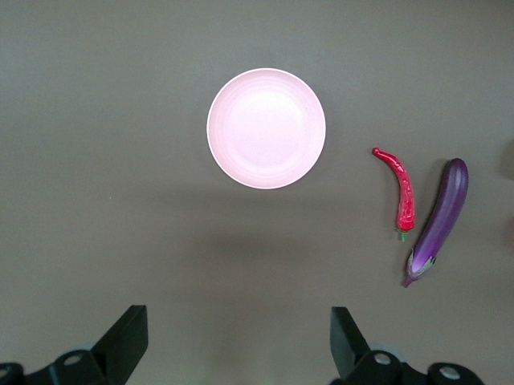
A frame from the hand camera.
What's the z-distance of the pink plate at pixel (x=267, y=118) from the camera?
About 0.530 meters from the camera.
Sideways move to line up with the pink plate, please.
It comes to 0.022 meters to the right.
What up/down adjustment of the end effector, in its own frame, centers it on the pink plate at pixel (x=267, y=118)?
It's 0.162 meters up in the gripper's frame.
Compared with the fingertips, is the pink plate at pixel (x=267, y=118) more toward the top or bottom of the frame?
The pink plate at pixel (x=267, y=118) is closer to the top edge than the fingertips.
